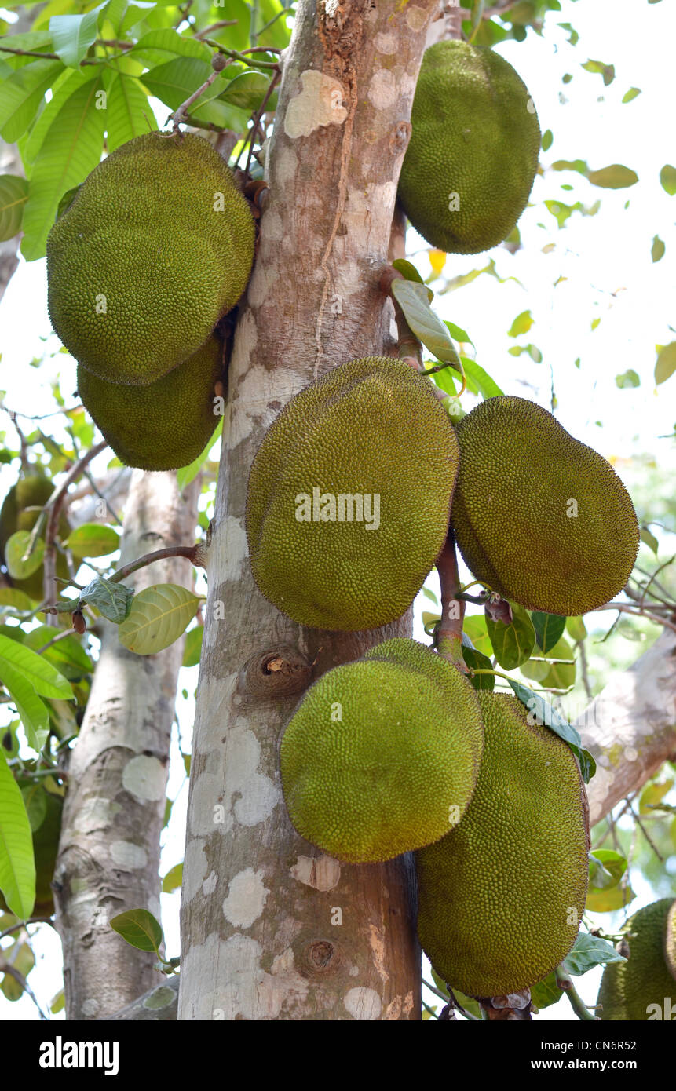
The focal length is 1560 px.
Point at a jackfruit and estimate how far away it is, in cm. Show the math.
Position in the image: (508, 863)
Opposite edges: (482, 996), (532, 716)
Size in pixels = √((532 - 482)² + (996 - 716)²) = 284 px
Actual size ≈ 36.0 cm
Depth = focal length · actual size / size in pixels = 1560 · 36.0 / 284 = 197.7 cm
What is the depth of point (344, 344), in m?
2.283
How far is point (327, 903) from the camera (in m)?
1.925
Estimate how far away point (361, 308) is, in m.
2.316
